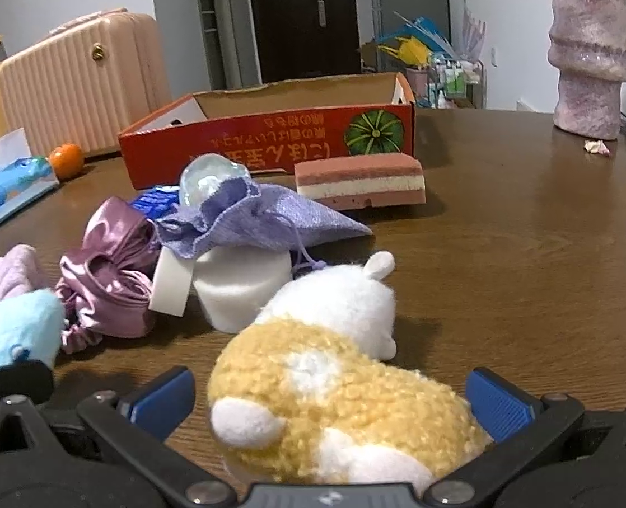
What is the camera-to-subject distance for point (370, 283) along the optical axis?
0.609 feet

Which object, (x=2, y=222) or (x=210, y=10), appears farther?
(x=210, y=10)

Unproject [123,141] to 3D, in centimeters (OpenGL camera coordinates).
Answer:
(-21.5, 12.9, -42.6)

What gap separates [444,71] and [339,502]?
202.8cm

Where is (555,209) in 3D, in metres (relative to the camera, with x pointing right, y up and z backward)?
(0.208, 0.040, -0.314)

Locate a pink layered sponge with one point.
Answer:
(359, 182)

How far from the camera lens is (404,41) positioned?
8.106 ft

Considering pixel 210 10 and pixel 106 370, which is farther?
pixel 210 10

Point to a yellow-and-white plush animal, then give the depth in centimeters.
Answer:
[331, 372], 13.1 centimeters

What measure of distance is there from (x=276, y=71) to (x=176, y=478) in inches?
200.42

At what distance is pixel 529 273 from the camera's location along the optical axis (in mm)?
246

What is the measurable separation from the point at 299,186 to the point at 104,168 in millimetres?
426

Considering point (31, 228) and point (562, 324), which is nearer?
point (562, 324)

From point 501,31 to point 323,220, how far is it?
170.4cm

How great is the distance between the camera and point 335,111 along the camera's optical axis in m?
0.384

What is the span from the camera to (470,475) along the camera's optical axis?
58 mm

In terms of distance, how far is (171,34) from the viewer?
2.618 metres

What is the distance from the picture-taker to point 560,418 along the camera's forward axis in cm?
7.1

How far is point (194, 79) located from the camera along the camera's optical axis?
3.079 metres
